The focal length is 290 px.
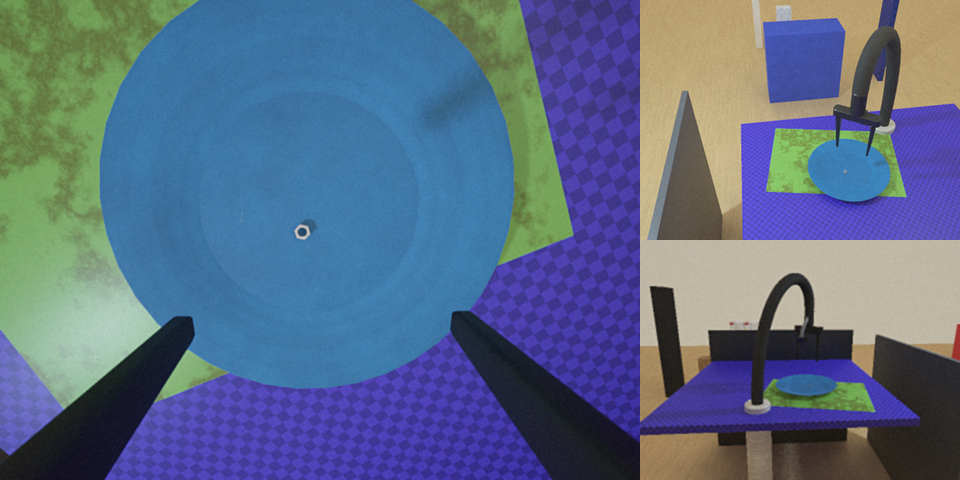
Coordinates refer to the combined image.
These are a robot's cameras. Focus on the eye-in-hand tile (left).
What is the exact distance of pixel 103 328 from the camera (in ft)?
0.747

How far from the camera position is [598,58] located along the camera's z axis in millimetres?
187

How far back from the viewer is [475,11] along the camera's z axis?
0.179 m

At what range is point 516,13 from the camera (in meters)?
0.180

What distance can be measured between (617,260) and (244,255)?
28.1 centimetres

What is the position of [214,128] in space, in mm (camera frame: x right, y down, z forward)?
(-69, -72, 188)

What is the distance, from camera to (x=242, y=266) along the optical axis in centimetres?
21.2

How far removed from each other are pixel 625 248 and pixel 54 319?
0.440 meters

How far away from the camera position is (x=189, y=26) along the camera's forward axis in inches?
6.42

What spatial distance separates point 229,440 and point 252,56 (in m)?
0.301

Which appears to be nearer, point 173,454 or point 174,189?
point 174,189

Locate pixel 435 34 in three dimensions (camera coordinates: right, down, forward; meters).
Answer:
(0.066, -0.117, 0.165)

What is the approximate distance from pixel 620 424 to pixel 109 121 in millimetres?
465

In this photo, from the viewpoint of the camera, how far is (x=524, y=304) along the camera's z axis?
228 mm

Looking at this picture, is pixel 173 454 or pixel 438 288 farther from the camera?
pixel 173 454

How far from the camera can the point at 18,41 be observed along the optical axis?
18.0cm
